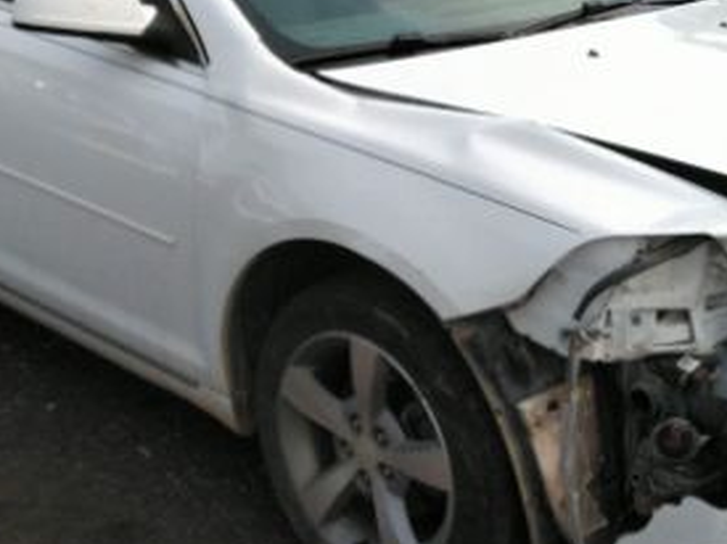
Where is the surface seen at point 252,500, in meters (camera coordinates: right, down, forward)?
(-0.27, 0.57, 3.38)

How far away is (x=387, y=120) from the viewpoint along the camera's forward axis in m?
2.71

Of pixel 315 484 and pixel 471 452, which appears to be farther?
pixel 315 484

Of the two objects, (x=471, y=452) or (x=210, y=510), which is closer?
(x=471, y=452)

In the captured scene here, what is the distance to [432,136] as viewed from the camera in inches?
104

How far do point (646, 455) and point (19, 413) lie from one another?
204 centimetres

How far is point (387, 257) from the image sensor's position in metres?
2.57

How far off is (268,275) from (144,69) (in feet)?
1.97

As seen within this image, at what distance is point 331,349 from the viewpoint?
281 centimetres

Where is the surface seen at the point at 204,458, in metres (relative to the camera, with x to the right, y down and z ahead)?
(-0.42, 0.49, 3.58)

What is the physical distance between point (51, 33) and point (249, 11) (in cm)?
46

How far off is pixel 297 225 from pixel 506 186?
50cm

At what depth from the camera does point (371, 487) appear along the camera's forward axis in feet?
9.39

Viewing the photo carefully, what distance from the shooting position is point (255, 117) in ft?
9.43

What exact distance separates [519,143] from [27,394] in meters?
1.93

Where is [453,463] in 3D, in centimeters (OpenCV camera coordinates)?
(17, 36, 257)

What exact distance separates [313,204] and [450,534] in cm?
70

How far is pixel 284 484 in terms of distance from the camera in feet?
9.95

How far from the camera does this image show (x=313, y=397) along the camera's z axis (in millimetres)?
2870

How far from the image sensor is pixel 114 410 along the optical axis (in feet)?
12.5
